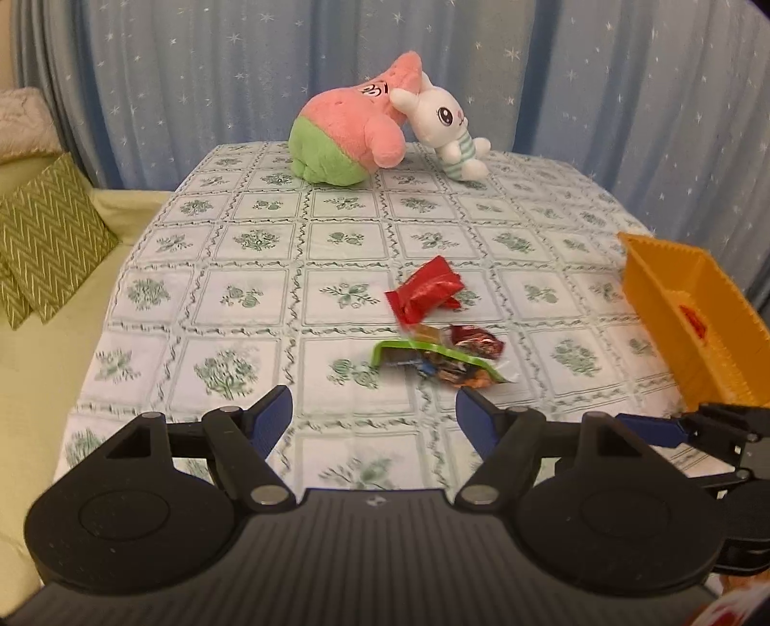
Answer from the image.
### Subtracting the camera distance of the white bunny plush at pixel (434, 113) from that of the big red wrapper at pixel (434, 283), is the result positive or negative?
Negative.

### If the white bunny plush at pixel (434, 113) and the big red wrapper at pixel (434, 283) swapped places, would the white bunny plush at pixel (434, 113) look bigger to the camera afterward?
Yes.

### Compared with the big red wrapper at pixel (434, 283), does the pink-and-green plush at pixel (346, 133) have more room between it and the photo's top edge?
No.

